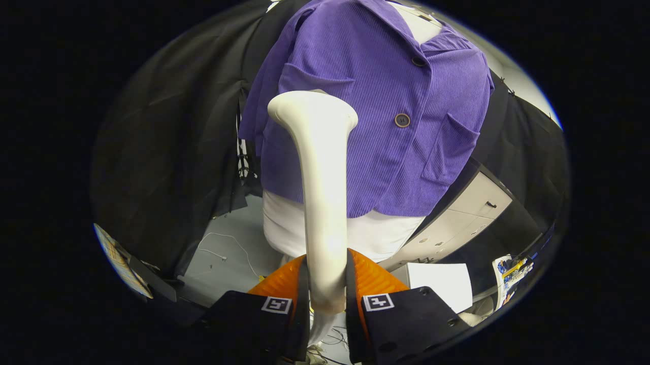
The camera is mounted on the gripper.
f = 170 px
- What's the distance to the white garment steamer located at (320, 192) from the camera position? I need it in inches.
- about 4.4 in
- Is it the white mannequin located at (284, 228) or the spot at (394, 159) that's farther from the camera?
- the white mannequin located at (284, 228)
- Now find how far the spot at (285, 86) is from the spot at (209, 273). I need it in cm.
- about 120.8 cm
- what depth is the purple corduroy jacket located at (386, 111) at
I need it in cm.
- about 20.5 cm
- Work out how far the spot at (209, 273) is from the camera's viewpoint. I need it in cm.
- about 72.9 cm
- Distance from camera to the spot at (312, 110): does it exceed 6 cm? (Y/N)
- Y
